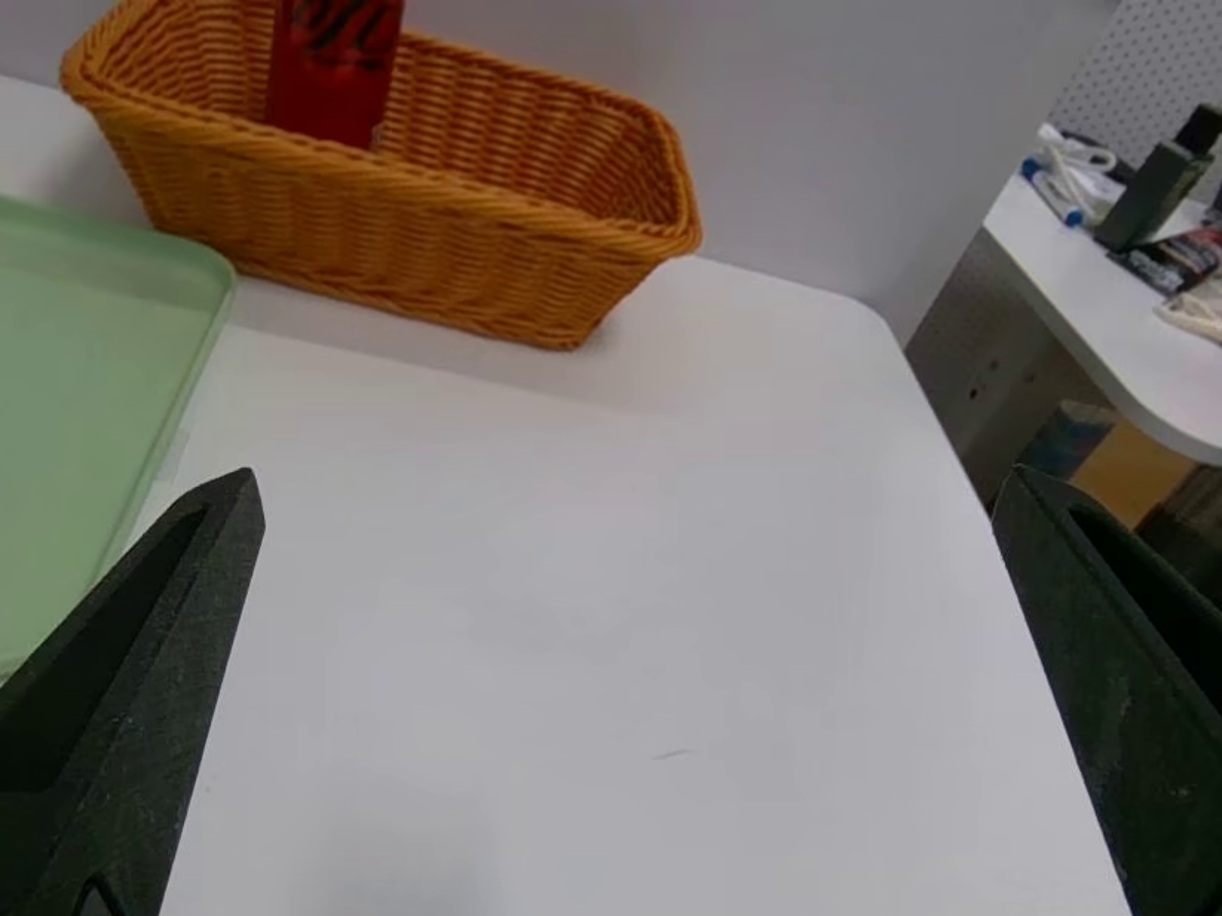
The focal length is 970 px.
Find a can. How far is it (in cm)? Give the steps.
Pixel: (330, 67)
Endpoints: (270, 54), (391, 76)
Size in pixels = √((391 - 270)² + (76 - 54)²) = 123 px
Real size ≈ 5.5 cm
Distance from the camera = focal length × real size / size in pixels = 970 × 5.5 / 123 = 43.4 cm
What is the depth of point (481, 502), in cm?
41.0
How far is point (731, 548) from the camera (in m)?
0.432
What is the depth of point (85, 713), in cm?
8.3
